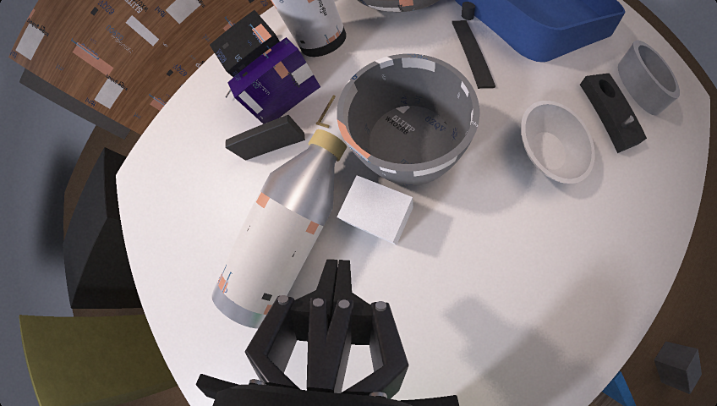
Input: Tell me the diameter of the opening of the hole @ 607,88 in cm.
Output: 2.6
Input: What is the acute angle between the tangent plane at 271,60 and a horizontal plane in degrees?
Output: 0
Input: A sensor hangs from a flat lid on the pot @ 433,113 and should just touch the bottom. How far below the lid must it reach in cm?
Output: 5.8
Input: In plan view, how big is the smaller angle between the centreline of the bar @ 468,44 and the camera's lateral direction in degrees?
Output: 88
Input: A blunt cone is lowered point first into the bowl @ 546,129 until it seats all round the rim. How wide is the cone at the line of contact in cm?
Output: 7.2
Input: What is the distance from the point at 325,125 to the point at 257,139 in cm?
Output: 6.9
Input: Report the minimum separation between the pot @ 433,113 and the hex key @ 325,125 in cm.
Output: 4.0
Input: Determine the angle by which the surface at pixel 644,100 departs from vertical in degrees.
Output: 0
